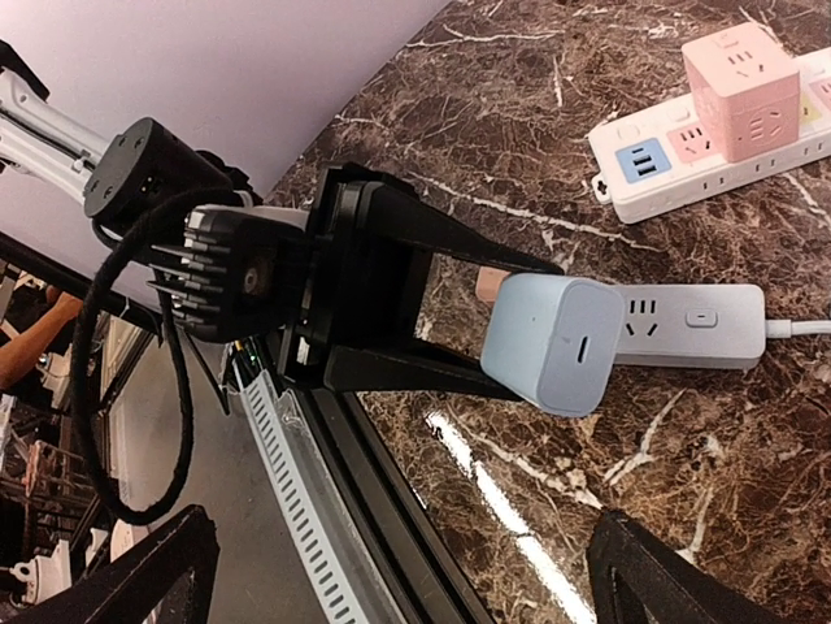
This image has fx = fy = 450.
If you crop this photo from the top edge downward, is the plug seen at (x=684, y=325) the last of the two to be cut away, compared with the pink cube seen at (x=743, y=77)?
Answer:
yes
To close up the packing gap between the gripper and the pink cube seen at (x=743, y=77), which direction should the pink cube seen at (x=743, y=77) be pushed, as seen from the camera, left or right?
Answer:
left
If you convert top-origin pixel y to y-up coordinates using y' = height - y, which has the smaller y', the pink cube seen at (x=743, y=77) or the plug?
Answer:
the plug
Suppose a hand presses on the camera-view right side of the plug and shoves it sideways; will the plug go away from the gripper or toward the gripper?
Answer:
toward the gripper
